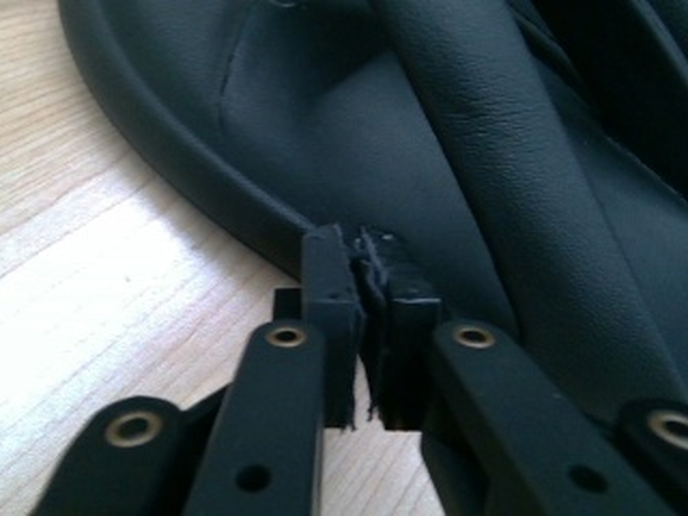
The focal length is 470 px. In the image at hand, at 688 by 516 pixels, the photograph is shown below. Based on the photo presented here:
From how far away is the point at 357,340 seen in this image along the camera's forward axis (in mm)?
85

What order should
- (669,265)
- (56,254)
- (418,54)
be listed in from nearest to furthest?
(418,54)
(56,254)
(669,265)

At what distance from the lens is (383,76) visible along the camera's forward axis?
143 millimetres

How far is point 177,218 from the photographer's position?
123mm

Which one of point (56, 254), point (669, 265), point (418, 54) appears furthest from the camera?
point (669, 265)

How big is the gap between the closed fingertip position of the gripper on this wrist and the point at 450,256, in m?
0.028

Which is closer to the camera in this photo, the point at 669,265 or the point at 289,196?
the point at 289,196

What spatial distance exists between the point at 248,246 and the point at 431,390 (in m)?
0.067

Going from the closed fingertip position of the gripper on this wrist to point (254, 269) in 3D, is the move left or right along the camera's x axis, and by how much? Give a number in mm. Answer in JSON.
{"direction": "left", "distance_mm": 25}

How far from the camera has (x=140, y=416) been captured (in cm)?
5.8

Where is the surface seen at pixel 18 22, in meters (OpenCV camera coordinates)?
(-0.092, -0.067, 0.124)

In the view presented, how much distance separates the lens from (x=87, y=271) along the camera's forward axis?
0.111m

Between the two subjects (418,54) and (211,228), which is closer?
(418,54)

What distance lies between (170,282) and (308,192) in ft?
0.140

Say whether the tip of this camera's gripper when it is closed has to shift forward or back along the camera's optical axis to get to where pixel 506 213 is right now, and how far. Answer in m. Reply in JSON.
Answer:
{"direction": "back", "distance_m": 0.021}

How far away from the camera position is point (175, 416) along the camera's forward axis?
5.9 cm

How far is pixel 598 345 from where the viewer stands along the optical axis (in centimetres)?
9.4

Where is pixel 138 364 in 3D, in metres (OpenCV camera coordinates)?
(-0.050, 0.026, 0.109)

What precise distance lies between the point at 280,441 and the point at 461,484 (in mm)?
32

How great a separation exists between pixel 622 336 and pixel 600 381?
1.0 cm

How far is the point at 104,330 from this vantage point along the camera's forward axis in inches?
4.25

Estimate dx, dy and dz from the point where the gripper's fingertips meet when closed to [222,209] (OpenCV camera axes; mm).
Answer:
(-32, -15, 10)

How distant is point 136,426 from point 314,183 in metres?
0.072

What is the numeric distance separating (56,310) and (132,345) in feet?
0.064

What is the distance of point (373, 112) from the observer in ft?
0.442

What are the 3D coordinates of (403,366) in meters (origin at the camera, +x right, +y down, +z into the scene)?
(0.010, 0.019, 0.083)

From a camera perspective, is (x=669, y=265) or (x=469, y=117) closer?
(x=469, y=117)
